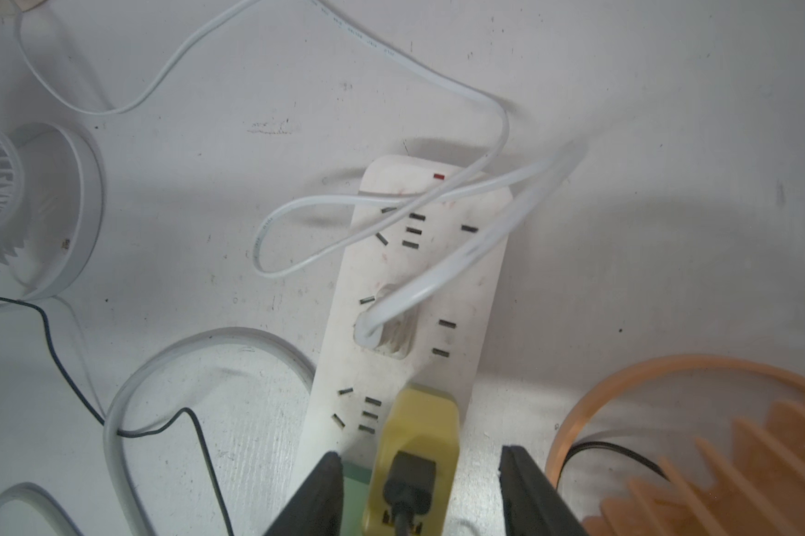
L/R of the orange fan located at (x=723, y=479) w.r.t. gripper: right
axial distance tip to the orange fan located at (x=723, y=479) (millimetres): 19
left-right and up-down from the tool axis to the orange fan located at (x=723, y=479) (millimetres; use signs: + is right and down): [135, 39]
